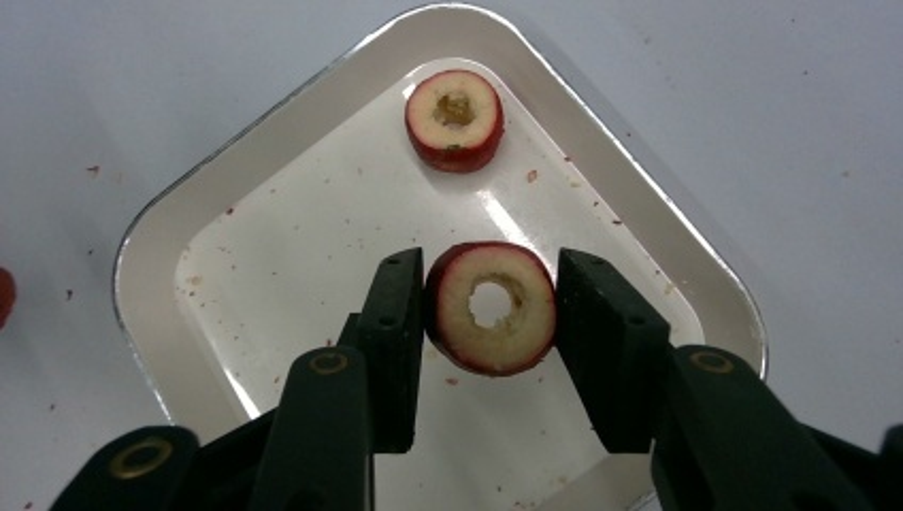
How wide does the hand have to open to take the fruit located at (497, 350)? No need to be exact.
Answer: roughly 23 mm
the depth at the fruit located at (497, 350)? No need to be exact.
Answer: Somewhere near 82 mm.
